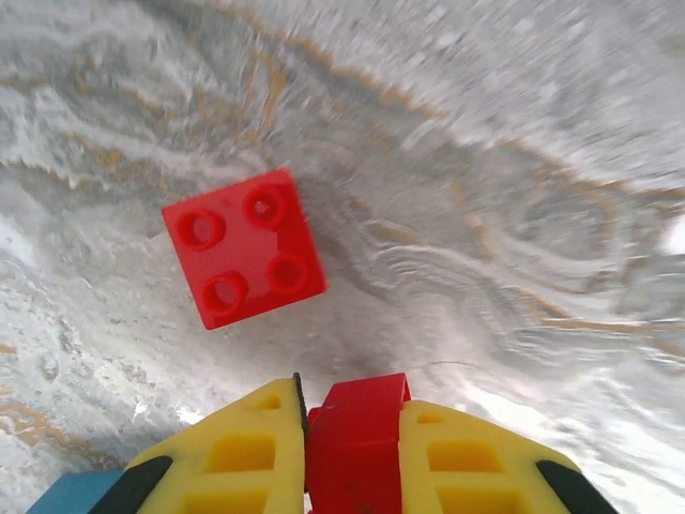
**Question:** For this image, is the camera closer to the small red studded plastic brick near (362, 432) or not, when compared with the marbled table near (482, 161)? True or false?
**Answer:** True.

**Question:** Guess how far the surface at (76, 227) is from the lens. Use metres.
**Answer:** 0.115 m.

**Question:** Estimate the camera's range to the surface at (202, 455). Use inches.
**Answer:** 2.5 in.

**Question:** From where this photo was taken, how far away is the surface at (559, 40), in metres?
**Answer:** 0.118 m.

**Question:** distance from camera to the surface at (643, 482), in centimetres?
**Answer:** 13.5 cm.

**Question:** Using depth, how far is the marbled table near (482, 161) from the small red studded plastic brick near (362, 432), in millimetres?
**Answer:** 82 mm.

